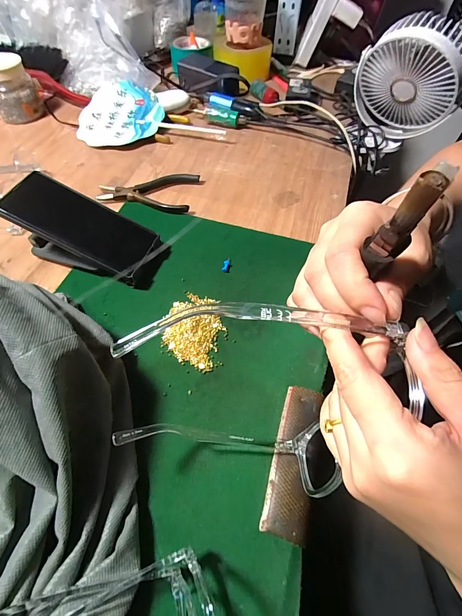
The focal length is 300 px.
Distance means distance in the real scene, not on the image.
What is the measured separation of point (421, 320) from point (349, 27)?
78.8cm

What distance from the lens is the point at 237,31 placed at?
594 mm

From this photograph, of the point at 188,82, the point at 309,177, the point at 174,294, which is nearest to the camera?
the point at 174,294

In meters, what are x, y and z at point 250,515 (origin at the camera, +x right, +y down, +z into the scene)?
(0.014, 0.163, 0.235)

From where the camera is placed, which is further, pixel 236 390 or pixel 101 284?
pixel 101 284

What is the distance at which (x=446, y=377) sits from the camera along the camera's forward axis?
0.445 ft

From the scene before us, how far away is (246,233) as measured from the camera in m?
0.404

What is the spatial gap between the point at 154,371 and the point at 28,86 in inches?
23.39

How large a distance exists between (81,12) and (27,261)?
56.5 cm

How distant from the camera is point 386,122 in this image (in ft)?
1.762

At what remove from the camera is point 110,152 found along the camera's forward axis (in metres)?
0.496

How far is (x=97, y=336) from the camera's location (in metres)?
0.274

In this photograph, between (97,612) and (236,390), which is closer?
(97,612)

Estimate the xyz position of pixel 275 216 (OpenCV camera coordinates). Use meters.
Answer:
(0.062, -0.129, 0.426)

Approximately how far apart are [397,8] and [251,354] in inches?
46.72

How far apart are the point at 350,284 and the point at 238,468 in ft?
0.613

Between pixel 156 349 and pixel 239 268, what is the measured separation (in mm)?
145

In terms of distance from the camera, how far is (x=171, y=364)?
30.0 cm

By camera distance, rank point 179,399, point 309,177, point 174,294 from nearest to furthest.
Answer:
point 179,399, point 174,294, point 309,177

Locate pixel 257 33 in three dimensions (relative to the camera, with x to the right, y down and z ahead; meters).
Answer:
(0.051, -0.550, 0.603)

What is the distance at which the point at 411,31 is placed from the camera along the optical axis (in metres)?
0.406

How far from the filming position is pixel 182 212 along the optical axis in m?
0.416

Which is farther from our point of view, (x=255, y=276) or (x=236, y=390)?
(x=255, y=276)
